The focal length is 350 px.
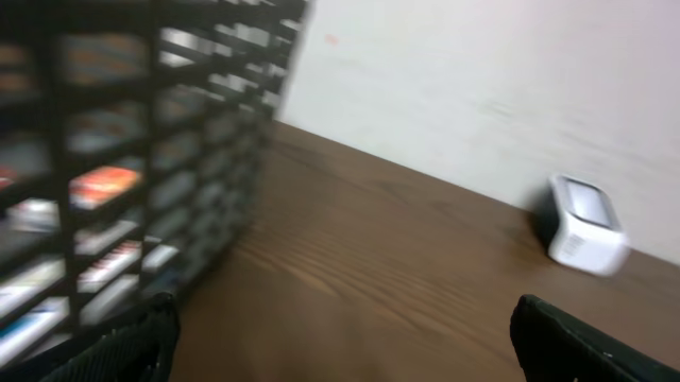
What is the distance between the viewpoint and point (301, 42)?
1.890 ft

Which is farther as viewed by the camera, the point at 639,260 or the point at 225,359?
the point at 639,260

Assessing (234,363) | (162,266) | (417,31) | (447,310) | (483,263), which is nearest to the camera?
(162,266)

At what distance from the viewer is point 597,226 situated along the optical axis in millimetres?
456

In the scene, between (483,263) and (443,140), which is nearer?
(483,263)

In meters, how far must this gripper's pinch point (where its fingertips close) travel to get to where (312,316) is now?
0.22

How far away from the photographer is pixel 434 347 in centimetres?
30.2

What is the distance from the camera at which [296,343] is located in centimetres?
27.2

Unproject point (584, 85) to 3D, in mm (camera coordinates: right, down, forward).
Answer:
(353, -155, 498)

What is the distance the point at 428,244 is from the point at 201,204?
0.30 meters

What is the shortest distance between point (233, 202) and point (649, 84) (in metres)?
0.58

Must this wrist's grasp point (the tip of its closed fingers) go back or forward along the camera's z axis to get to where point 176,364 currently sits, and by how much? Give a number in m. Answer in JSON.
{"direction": "forward", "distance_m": 0.139}

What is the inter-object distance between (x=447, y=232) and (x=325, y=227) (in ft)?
0.57

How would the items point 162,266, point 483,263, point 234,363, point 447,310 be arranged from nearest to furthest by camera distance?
1. point 162,266
2. point 234,363
3. point 447,310
4. point 483,263

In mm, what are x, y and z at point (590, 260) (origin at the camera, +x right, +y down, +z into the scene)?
(334, 93, 460)

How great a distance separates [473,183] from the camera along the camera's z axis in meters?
0.60

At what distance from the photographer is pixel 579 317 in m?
0.39

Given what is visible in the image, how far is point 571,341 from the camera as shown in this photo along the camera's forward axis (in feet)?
0.23

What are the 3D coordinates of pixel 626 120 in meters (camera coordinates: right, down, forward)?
(0.419, -0.105, 0.503)

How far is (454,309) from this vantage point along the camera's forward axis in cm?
34.9

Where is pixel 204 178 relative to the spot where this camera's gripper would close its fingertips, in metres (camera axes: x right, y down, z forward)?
(-0.079, -0.041, 0.105)

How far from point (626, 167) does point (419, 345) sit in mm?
470

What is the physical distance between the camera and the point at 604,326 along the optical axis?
38.5 cm

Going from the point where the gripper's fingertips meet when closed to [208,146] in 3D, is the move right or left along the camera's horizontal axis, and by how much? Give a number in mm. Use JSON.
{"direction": "left", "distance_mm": 72}

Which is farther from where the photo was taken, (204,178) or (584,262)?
(584,262)

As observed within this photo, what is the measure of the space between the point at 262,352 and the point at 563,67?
1.774 feet

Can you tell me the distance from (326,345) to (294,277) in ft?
0.24
